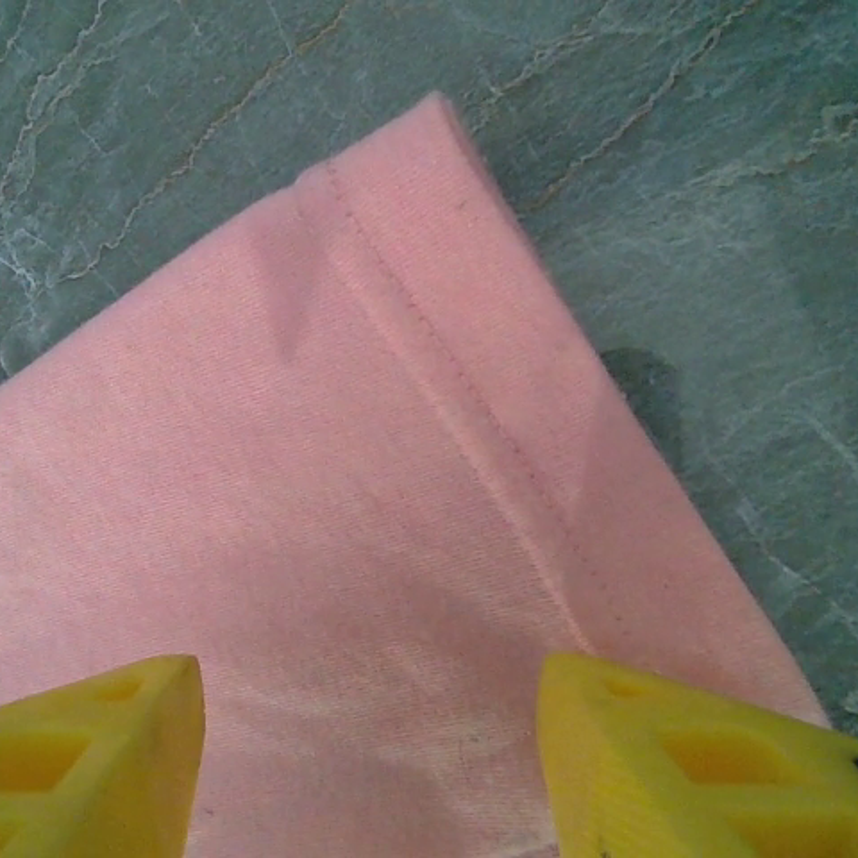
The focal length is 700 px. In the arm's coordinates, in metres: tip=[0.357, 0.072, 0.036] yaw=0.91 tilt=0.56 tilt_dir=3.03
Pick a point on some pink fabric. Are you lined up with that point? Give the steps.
Pink fabric: pixel (342, 465)
Where the gripper would land: (394, 659)
Gap right in the picture ≈ -0.007 m
Gap up in the picture ≈ 0.029 m
Picture right, in the arm's axes = (cos(yaw), sin(yaw)) = (cos(0.91), sin(0.91)) = (0.614, 0.790)
Picture up, in the arm's axes = (-sin(yaw), cos(yaw)) = (-0.790, 0.614)
Move = gap right × picture right + gap up × picture up = -0.007 × (0.614, 0.790) + 0.029 × (-0.790, 0.614) = (-0.027, 0.012) m
Goal = tip + move = (0.357, 0.072) + (-0.027, 0.012) = (0.330, 0.084) m
Length of the move = √((-0.027)² + 0.012²) = 0.030 m
Lined up (within 0.02 m)? 0.030 ≥ 0.02, so no
